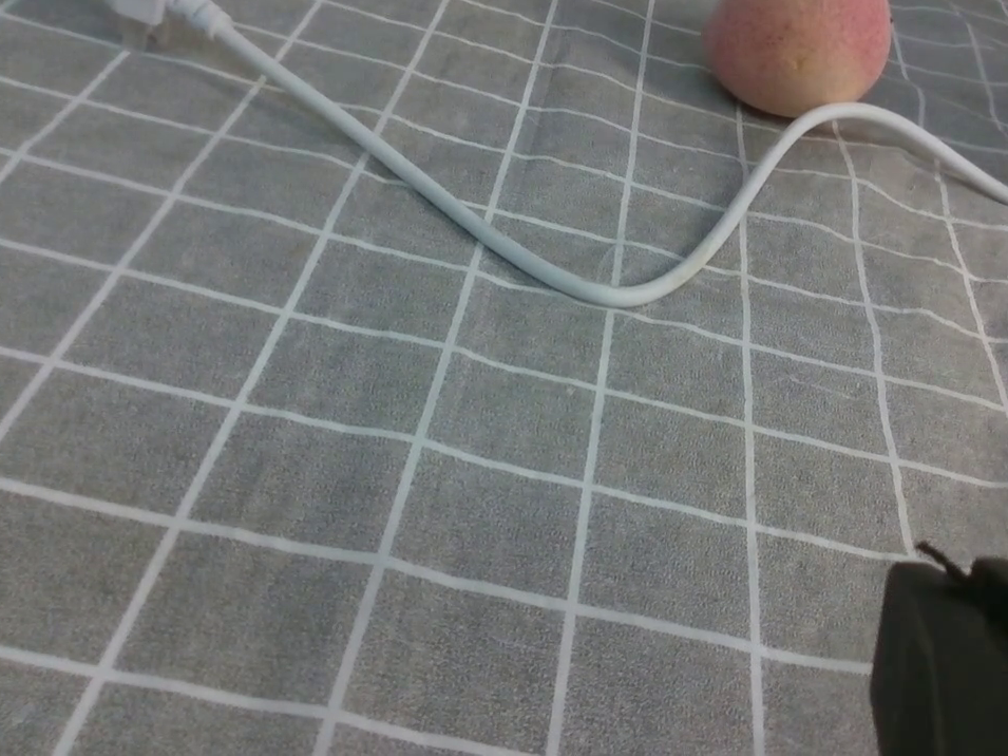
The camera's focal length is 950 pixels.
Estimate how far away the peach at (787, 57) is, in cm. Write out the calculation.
Physical size ≈ 7.6 cm
Edges: (707, 57), (888, 57)
Size in pixels = 888 − 707 = 181 px
Distance = focal length × physical size / size in pixels = 950 × 7.6 / 181 = 39.9 cm
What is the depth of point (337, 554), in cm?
21.9
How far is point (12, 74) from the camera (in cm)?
30.0
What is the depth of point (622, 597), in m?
0.236
